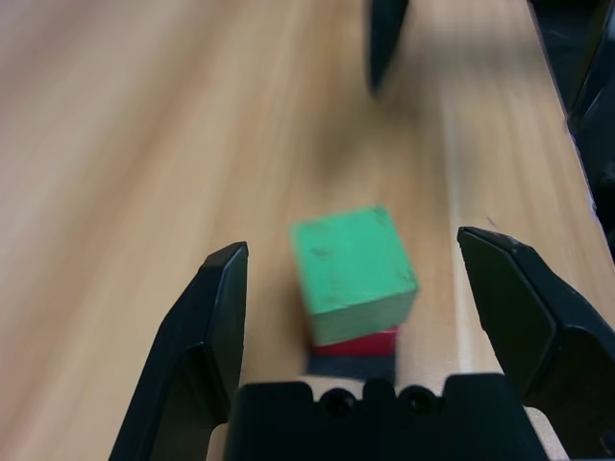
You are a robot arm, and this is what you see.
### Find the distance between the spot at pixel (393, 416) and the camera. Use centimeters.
about 5.8 centimeters

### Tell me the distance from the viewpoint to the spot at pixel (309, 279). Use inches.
about 5.5 inches

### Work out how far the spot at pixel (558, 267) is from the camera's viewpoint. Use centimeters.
about 22.1 centimeters

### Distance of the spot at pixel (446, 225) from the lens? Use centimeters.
about 24.2 centimeters

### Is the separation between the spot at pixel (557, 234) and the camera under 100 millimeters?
no

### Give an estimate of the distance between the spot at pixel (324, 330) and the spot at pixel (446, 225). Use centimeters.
about 13.1 centimeters

